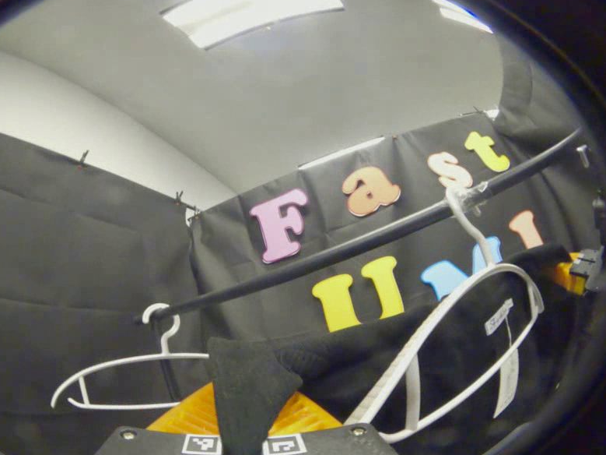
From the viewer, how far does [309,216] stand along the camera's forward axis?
1092 mm

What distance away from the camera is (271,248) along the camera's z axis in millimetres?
1075

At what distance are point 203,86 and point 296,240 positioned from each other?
178.2 centimetres

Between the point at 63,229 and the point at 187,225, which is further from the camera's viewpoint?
the point at 187,225

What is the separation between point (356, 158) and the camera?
1144 millimetres

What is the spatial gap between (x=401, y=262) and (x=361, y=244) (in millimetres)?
666

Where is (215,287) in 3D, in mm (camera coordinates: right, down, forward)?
(-390, 309, 1050)

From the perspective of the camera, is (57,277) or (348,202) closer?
(57,277)

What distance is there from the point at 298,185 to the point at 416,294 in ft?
2.499

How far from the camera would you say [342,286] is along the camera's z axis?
2.828 feet

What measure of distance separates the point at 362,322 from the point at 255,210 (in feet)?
2.492

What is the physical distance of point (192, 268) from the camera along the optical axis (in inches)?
44.72

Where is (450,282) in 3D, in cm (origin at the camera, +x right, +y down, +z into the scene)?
(52.1, 19.1, 72.9)

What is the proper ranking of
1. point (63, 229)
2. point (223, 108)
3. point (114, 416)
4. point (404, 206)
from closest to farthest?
point (114, 416) → point (63, 229) → point (404, 206) → point (223, 108)

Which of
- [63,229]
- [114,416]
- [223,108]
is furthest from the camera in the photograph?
[223,108]

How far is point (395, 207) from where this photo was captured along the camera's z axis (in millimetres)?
963

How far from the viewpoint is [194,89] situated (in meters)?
1.714

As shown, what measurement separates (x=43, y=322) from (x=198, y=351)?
625 millimetres

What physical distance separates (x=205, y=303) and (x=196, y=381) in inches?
28.94

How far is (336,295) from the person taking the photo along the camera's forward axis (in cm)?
85.1

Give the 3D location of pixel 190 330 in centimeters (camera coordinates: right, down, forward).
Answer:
(-44.2, 48.0, 85.5)

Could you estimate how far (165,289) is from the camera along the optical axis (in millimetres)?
880

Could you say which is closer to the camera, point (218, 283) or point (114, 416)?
point (114, 416)
